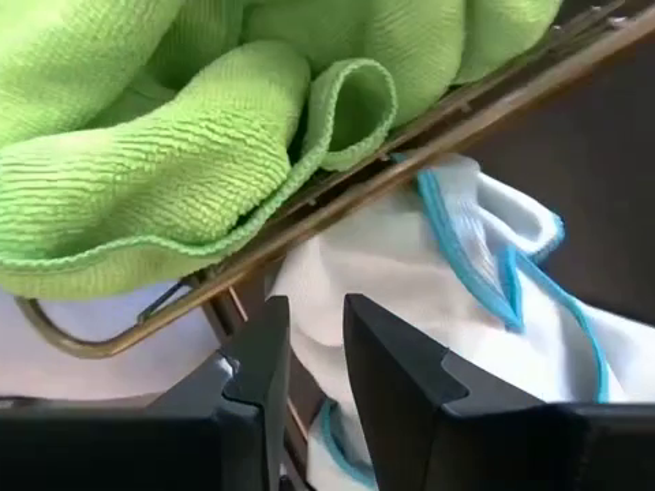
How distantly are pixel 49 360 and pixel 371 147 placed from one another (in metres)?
0.535

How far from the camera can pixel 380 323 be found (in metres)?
0.089

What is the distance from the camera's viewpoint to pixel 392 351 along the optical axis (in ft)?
0.253

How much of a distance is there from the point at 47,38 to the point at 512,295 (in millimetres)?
176

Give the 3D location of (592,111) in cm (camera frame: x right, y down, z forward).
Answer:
(11.6, -5.9, 20.5)

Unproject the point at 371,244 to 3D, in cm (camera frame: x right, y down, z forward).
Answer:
(1.6, 0.0, 16.6)

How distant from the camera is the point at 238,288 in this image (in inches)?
9.51

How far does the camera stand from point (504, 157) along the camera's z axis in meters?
0.213

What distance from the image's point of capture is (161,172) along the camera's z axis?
10.6cm

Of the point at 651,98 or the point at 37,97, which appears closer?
the point at 37,97

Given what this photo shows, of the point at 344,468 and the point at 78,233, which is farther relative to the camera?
the point at 344,468

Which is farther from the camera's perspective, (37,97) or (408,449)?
(37,97)

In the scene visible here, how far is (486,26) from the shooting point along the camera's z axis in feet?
0.421

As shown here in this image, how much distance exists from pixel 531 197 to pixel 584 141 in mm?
32

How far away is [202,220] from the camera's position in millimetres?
111

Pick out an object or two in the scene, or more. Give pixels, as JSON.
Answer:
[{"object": "blue-edged towel", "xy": [491, 273]}]

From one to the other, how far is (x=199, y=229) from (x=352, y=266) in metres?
0.071

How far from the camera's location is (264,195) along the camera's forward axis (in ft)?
0.381
